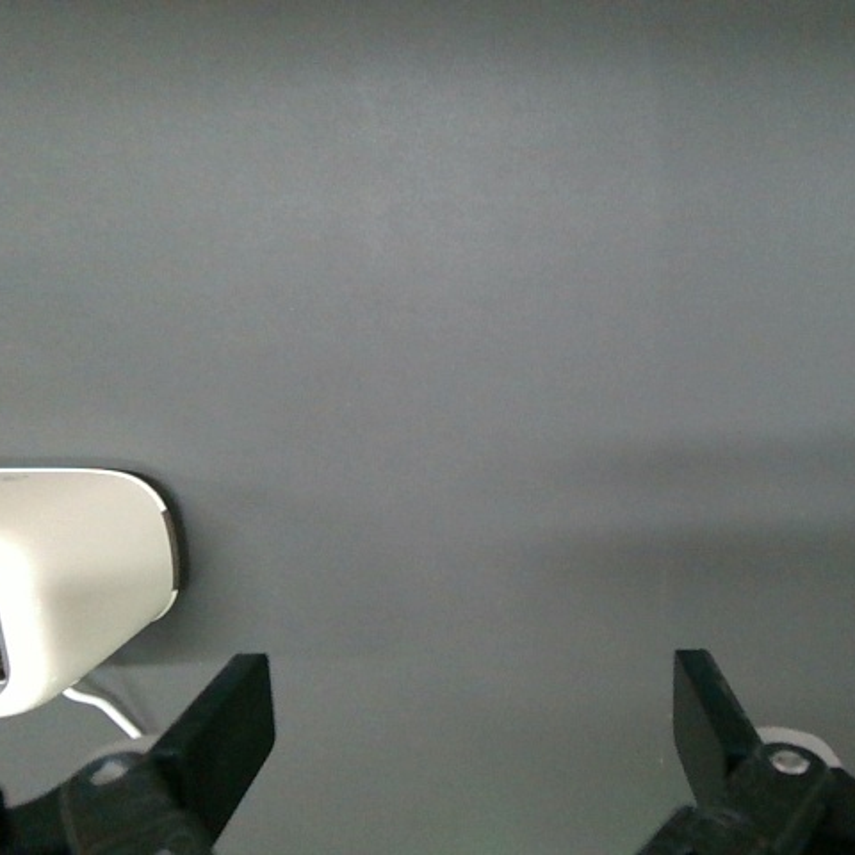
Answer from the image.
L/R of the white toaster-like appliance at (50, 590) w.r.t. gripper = Left.
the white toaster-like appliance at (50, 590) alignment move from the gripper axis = 28.7 cm left, then 6.0 cm down.
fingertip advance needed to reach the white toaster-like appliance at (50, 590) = 26.5 cm.
